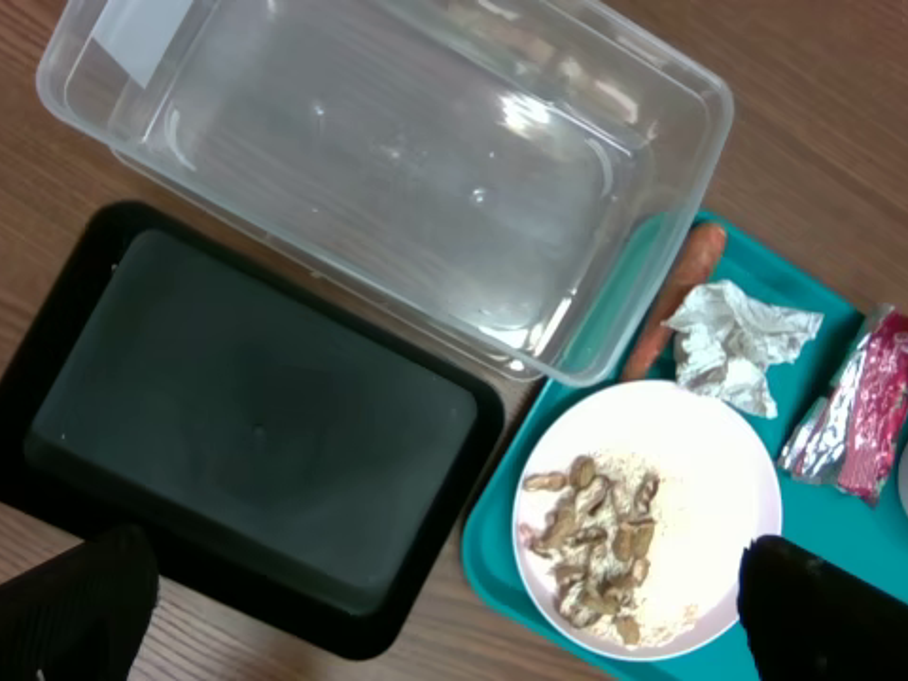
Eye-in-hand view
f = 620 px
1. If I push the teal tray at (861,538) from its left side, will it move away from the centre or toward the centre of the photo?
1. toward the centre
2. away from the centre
2
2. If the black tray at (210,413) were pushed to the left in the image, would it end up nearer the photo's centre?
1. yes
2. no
2
